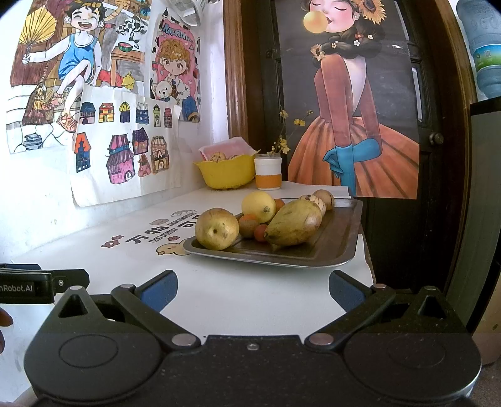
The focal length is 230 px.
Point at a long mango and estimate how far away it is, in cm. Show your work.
Position in the image: (294, 223)
Edge pixels: (278, 245), (311, 201)
Span in the image = sqrt((311 - 278)**2 + (245 - 201)**2) = 55 px
Physical span ~ 6.5 cm
Distance = focal length * physical span / span in the image = 230 * 6.5 / 55 = 27.2 cm
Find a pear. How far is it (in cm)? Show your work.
Position in the image: (216, 229)
Edge pixels: (195, 229), (239, 229)
Span in the image = 239 - 195 = 44 px
Physical span ~ 5.3 cm
Distance = focal length * physical span / span in the image = 230 * 5.3 / 44 = 27.7 cm
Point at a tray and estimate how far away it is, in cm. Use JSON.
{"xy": [328, 250], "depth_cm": 26.0}
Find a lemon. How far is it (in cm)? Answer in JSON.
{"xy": [258, 206], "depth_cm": 36.3}
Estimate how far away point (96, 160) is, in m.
0.399
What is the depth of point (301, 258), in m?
0.236
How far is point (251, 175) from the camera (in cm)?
72.4
